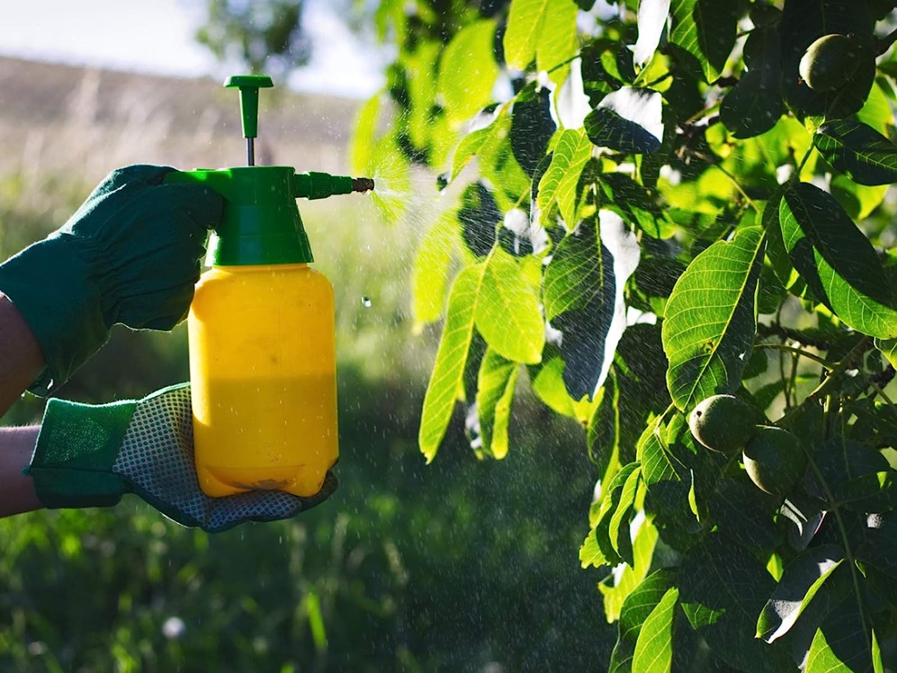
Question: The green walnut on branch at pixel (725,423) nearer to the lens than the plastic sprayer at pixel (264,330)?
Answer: yes

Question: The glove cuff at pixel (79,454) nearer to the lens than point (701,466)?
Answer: no

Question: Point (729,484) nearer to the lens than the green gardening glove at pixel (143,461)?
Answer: yes

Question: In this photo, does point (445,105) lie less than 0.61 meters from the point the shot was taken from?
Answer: no

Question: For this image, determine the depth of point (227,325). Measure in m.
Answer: 1.193 meters

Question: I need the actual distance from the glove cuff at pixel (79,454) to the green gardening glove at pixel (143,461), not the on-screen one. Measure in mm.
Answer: 57 millimeters

